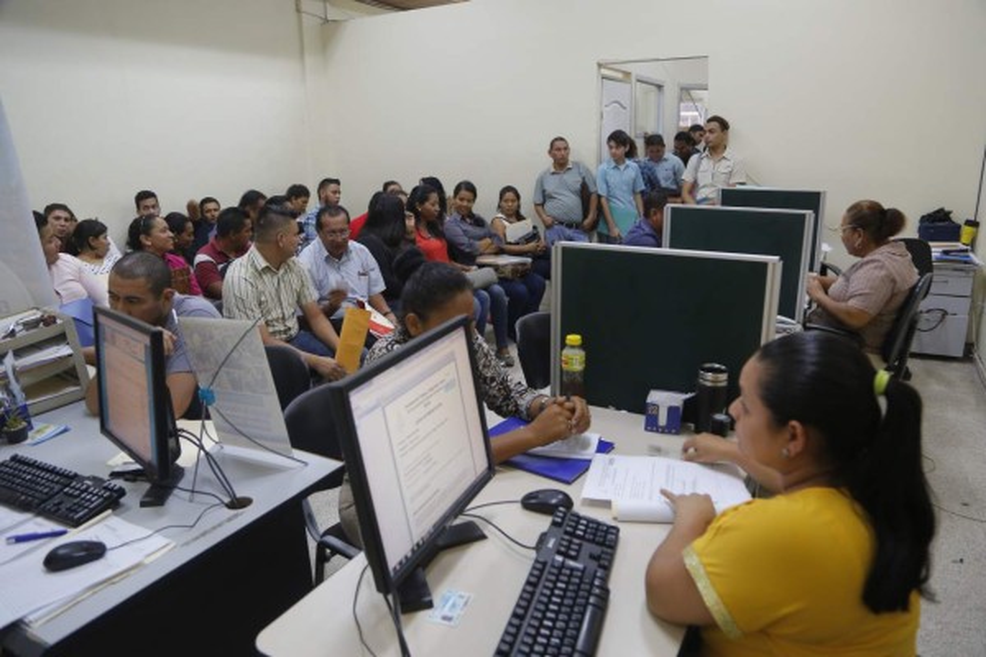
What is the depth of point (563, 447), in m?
1.73
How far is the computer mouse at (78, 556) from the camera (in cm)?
135.0
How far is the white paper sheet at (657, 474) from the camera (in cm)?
152.0
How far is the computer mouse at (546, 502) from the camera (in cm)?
145.3
